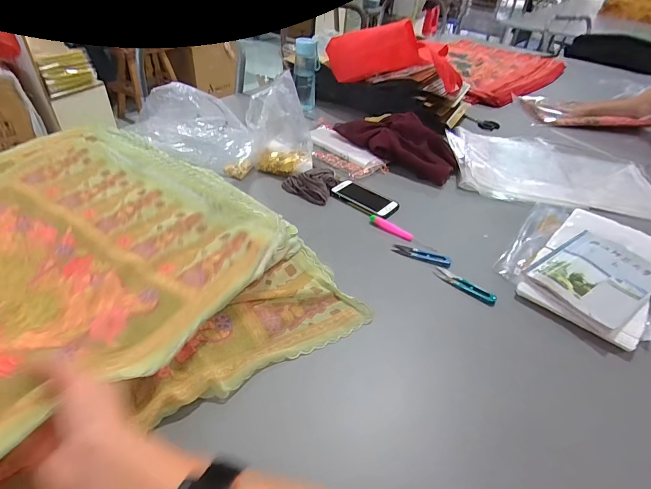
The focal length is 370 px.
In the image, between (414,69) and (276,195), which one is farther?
(414,69)

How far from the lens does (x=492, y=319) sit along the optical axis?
0.567m

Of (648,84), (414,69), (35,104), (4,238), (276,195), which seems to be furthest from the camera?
(35,104)

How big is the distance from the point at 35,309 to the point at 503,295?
653 millimetres

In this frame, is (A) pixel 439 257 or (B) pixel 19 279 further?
(A) pixel 439 257

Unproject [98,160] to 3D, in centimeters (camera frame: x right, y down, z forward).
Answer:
(-43.5, -16.1, 71.0)

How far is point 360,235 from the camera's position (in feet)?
2.308

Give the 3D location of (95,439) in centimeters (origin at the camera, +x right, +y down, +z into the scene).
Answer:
(-17.8, 15.0, 28.5)

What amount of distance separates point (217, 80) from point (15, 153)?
2.140 m

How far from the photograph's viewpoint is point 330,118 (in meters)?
1.070

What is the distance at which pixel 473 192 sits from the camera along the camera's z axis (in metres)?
0.796

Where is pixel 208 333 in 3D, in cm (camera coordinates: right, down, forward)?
(-14.9, 11.3, 47.0)

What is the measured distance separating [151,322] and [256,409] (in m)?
0.336

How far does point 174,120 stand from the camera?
854mm

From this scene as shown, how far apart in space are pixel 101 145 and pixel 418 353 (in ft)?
2.393

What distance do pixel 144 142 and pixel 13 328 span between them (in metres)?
0.455

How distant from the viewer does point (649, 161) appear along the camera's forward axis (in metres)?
0.982

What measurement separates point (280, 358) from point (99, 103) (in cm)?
218.2

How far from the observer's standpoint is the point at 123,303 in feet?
1.458

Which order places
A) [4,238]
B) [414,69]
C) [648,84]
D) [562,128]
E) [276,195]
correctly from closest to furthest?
[4,238] < [276,195] < [414,69] < [562,128] < [648,84]

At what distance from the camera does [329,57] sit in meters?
1.050

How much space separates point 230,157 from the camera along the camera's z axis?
827 millimetres

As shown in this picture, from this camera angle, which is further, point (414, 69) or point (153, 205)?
point (414, 69)
